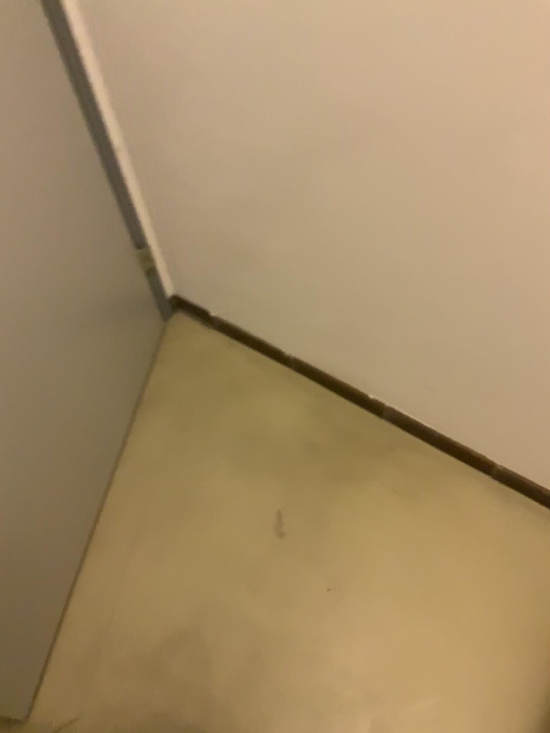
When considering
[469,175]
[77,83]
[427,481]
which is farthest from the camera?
[427,481]

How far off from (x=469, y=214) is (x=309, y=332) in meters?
0.55

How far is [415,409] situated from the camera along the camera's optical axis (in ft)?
4.35

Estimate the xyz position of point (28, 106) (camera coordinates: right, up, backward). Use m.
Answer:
(-0.37, 0.39, -0.94)

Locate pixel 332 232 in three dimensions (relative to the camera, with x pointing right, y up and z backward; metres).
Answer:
(0.10, 0.22, -1.05)

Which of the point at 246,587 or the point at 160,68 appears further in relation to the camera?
the point at 246,587

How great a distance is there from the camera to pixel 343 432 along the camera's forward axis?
1403 millimetres

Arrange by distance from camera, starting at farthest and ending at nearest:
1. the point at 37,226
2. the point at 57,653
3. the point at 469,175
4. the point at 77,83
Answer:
the point at 57,653 → the point at 77,83 → the point at 37,226 → the point at 469,175

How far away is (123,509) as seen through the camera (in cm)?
135

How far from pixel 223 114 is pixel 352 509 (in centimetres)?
81

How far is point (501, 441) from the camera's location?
121 cm

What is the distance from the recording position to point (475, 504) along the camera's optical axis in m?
1.28

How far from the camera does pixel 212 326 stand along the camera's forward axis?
62.8 inches

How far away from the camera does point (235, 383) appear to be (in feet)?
4.95

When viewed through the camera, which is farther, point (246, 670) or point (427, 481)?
point (427, 481)

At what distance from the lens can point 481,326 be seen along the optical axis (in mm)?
1000

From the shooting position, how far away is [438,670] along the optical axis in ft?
3.66

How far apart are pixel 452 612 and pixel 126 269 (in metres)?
0.97

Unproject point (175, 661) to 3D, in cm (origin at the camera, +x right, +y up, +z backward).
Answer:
(-19, -57, -116)

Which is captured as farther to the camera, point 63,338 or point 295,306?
point 295,306

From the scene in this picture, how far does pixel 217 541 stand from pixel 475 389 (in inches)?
23.8

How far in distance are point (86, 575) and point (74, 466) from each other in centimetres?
24

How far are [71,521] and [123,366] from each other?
1.17ft
